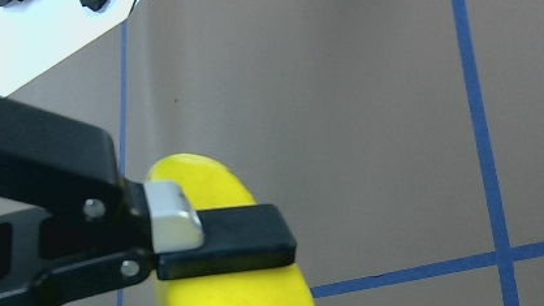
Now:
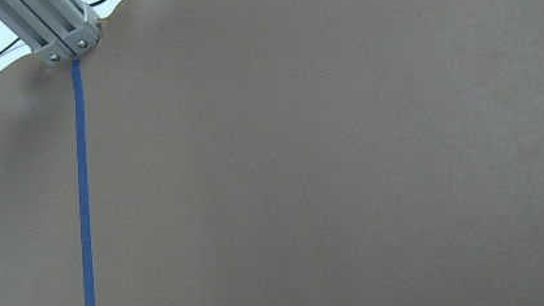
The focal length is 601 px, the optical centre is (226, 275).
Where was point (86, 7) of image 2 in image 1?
out of view
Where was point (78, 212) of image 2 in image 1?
[454, 24]
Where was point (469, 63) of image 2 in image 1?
out of view
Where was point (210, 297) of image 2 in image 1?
out of view
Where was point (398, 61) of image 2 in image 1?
out of view
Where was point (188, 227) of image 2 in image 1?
out of view
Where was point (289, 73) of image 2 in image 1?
out of view
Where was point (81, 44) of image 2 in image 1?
out of view
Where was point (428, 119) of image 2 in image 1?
out of view
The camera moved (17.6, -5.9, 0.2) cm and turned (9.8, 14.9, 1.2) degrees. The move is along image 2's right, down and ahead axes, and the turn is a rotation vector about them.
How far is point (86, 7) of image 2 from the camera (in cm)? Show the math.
In image 1: out of view, so can't triangulate
Estimated depth: about 56.8 cm
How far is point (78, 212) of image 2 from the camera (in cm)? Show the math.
In image 1: (454, 24)
Lens distortion: small
Corrected for the turn = (454, 24) rotated by (-9.8, -14.9, -1.2) degrees = (277, 146)
Shift in x = 277 - 78 = 199 px
Pixels from centre = 277 - 226 = 51 px
Depth = (focal length * move right - pixels from centre * move ahead) / shift = (601 * 17.6 - 51 * 0.2) / 199 = (10577.6 - 10.2) / 199 = 10567.4 / 199 = 53.1 cm
